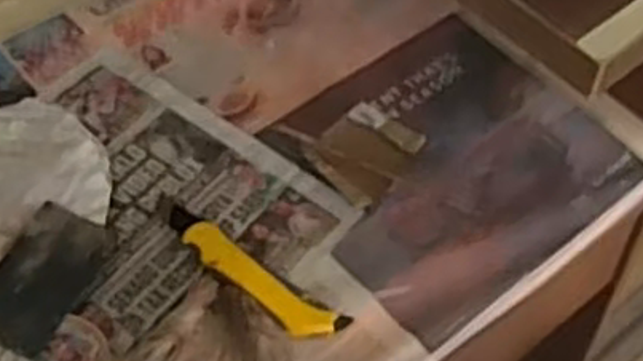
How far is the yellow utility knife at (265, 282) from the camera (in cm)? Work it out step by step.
Edges: (160, 207), (342, 330)
Real size across the view ≈ 17.8 cm
Apparent size = sqrt((342 - 160)^2 + (330 - 207)^2) = 220 px
Focal length ≈ 1070 px
Depth = focal length * real size / apparent size = 1070 * 17.8 / 220 = 86.6 cm
